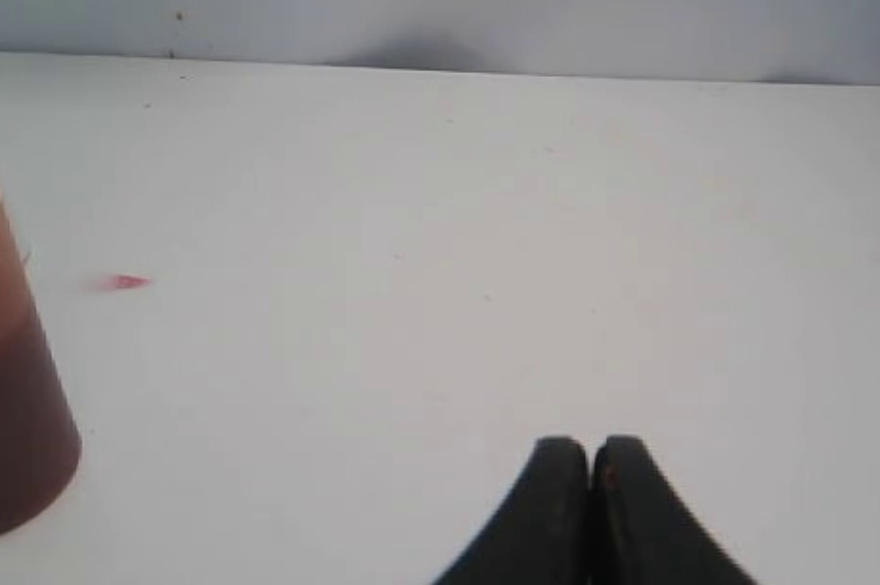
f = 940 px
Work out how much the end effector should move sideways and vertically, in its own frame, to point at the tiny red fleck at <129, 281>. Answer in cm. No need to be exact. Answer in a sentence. Aligning the claw with the tiny red fleck at <129, 281> in gripper coordinates takes 22 cm left and 8 cm down.
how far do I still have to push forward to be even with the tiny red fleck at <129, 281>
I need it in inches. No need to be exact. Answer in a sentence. The approach-axis offset between the TCP and the tiny red fleck at <129, 281> is 13 in.
